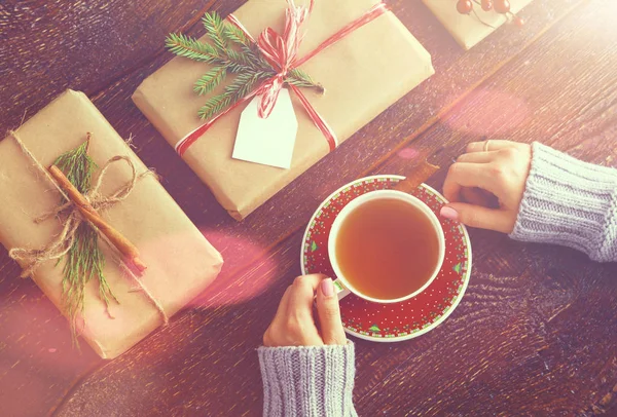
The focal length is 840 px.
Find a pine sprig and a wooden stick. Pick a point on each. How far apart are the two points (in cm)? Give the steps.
Pine sprig: pixel (82, 244), depth ≈ 70.1 cm
Wooden stick: pixel (98, 220), depth ≈ 68.7 cm
Difference across the image ≈ 2.7 cm
Depth difference = 70.1 - 68.7 = 1.4 cm
Total distance = √(difference across the image² + depth difference²) = √(2.7² + 1.4²) = 3.0 cm
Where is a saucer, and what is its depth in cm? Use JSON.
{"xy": [407, 309], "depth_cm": 72.8}
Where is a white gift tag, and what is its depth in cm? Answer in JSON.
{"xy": [267, 134], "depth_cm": 72.7}
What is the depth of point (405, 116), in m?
0.776
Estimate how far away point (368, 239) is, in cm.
73.1
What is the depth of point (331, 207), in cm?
74.6
